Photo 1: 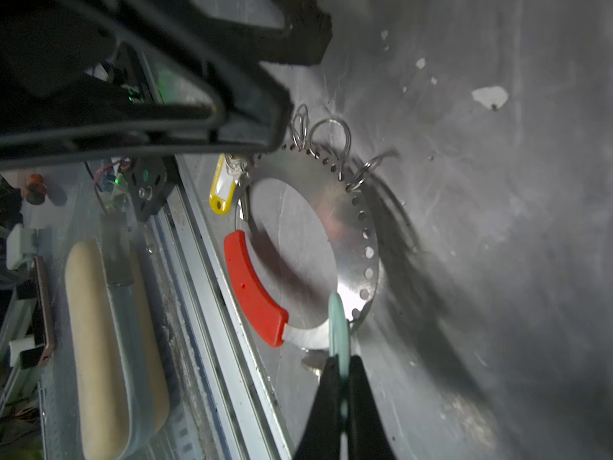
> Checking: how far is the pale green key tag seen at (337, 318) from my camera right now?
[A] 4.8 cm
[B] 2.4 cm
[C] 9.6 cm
C
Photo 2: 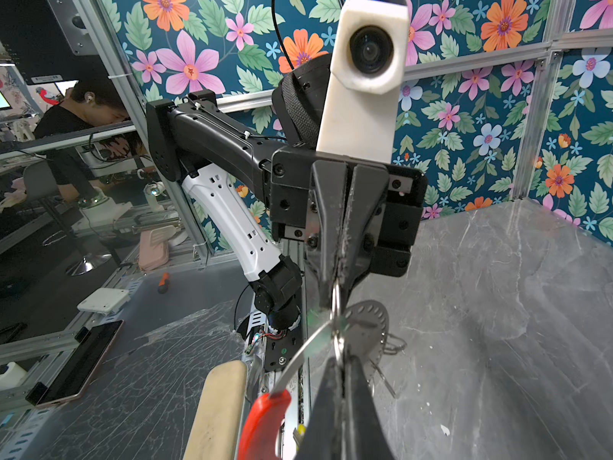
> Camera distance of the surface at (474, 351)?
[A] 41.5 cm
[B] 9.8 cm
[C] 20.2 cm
A
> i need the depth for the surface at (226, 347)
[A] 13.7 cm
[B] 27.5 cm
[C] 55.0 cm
C
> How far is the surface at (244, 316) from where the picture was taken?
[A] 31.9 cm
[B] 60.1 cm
B
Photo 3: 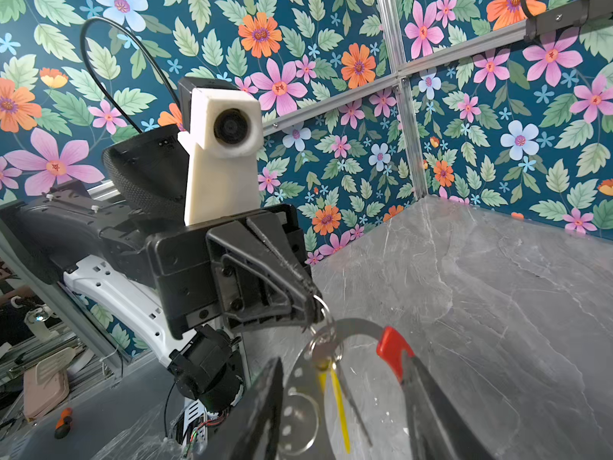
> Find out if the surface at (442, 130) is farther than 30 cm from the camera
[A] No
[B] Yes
B
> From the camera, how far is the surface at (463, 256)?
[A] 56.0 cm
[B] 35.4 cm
A
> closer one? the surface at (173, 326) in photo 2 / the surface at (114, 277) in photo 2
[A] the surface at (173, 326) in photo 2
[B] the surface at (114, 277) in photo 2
A
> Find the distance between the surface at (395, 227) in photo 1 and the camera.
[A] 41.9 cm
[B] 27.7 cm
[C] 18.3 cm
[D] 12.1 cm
D
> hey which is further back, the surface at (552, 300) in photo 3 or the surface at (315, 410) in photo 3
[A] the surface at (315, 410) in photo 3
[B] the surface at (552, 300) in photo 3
B
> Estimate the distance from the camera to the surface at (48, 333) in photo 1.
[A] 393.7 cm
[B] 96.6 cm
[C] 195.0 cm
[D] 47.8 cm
D
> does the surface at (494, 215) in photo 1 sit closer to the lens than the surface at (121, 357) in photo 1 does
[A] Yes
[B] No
A
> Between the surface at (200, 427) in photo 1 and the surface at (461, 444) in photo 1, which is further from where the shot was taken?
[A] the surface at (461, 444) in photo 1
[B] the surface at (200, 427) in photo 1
B
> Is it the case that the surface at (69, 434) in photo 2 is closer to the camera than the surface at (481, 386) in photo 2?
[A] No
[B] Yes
A
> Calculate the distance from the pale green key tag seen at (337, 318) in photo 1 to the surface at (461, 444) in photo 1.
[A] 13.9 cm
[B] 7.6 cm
B
